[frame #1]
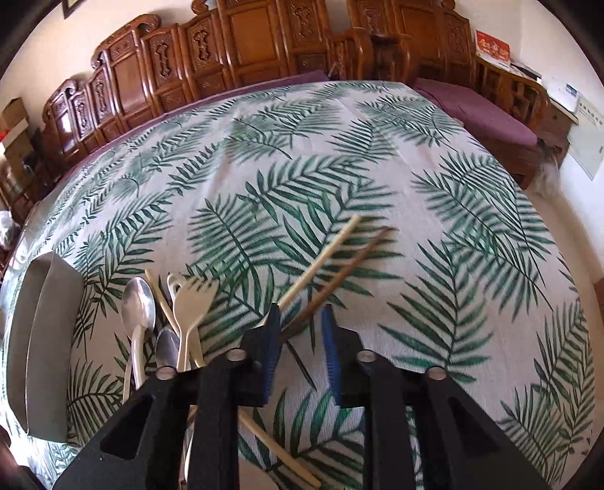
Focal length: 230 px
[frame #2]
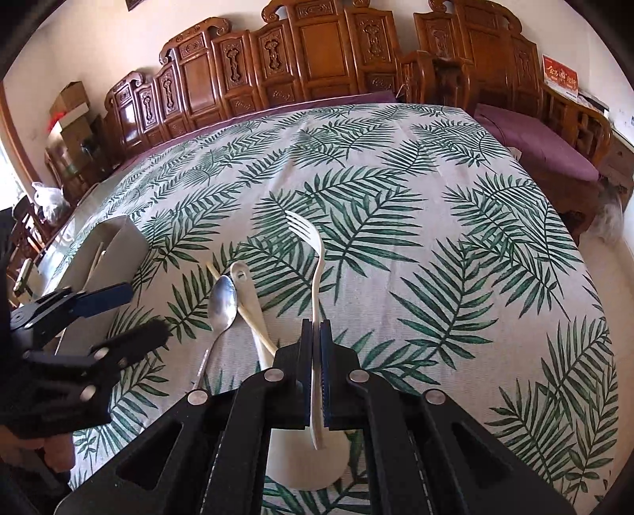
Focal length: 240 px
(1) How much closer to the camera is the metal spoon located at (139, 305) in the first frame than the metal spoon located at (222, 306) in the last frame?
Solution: 4.0 cm
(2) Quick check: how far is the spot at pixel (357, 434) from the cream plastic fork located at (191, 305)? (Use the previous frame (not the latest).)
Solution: 12.9 cm
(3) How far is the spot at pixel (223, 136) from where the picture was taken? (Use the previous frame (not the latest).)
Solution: 29.1 cm
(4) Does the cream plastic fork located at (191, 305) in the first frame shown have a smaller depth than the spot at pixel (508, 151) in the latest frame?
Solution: Yes
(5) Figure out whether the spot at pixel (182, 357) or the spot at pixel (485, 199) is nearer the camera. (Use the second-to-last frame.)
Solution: The spot at pixel (182, 357)
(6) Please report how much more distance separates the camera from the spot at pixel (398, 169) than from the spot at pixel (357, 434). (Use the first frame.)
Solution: 10.9 cm
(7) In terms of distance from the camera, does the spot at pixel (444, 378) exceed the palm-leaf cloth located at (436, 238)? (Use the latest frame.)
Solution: No
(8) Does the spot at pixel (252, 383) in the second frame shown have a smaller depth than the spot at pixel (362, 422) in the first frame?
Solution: Yes
